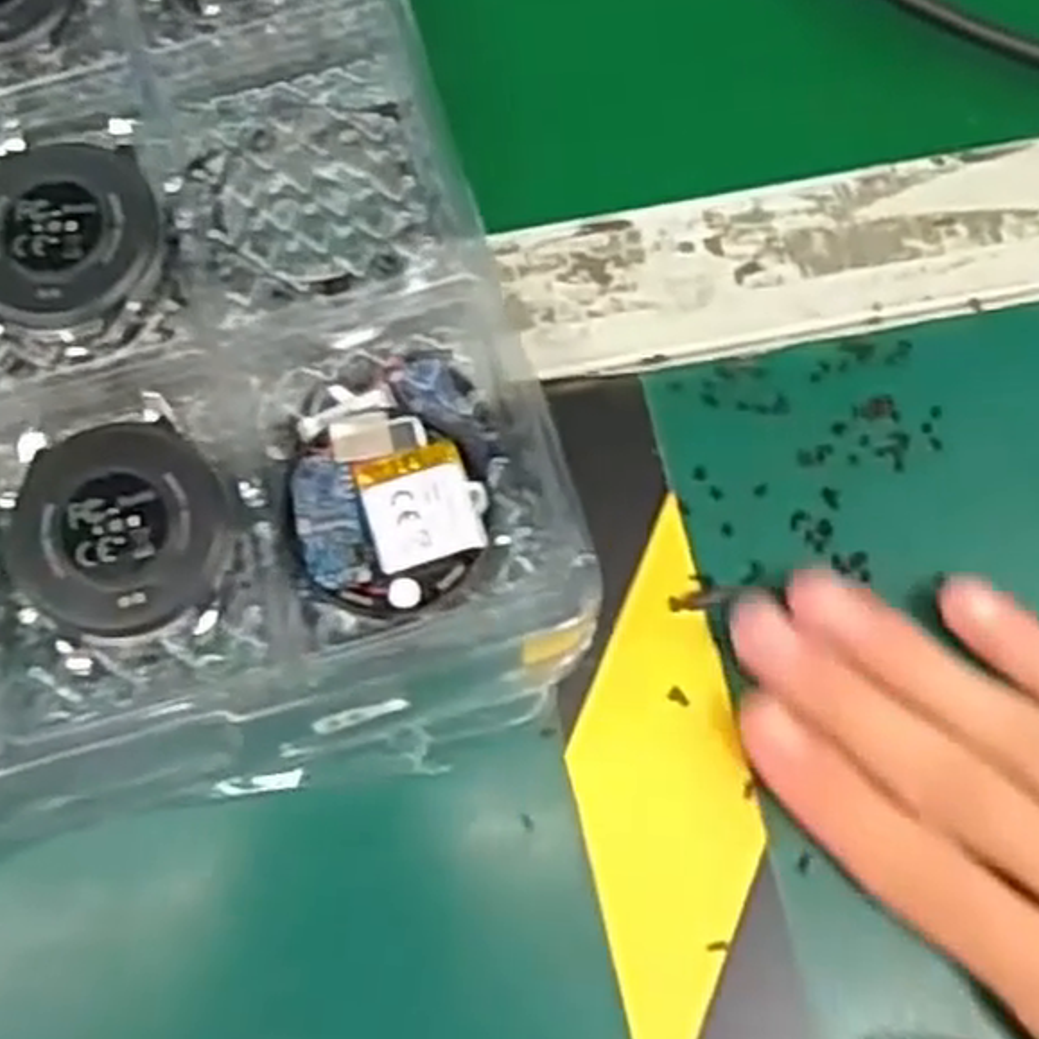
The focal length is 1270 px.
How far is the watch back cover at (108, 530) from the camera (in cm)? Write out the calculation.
Edges: (5, 529), (240, 527)
Actual size ≈ 4.8 cm
Size in pixels = sqrt((240 - 5)^2 + (529 - 527)^2) = 235 px
Depth = focal length * actual size / size in pixels = 1270 * 4.8 / 235 = 25.9 cm
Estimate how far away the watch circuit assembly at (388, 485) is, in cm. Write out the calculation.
Edges: (388, 358), (388, 617)
Actual size ≈ 5.4 cm
Size in pixels = 617 - 358 = 259 px
Depth = focal length * actual size / size in pixels = 1270 * 5.4 / 259 = 26.5 cm
